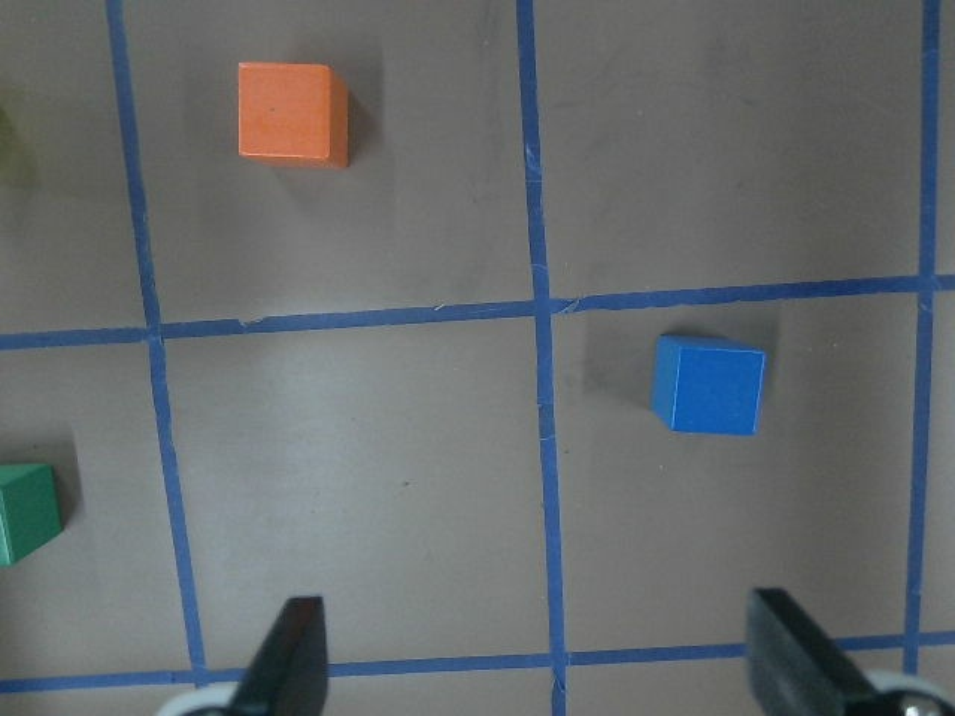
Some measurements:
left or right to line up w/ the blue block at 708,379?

right

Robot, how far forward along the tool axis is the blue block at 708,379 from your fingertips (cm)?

22.6 cm

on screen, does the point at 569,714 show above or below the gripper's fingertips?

below

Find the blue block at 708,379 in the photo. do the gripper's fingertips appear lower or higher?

lower

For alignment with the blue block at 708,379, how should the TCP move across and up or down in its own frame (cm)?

right 11.3 cm; up 2.5 cm

